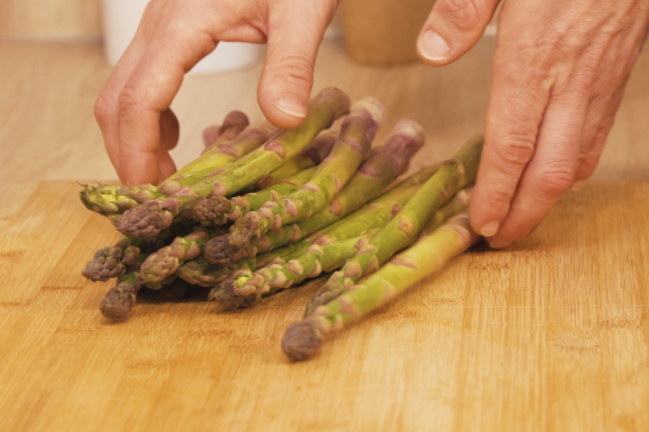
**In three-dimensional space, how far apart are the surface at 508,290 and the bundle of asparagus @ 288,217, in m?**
0.104 metres

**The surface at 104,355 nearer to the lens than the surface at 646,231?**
yes

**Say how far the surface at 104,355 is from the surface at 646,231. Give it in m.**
0.276 metres

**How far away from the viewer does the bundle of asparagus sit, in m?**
0.645 metres

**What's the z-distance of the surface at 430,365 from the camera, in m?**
0.588 metres

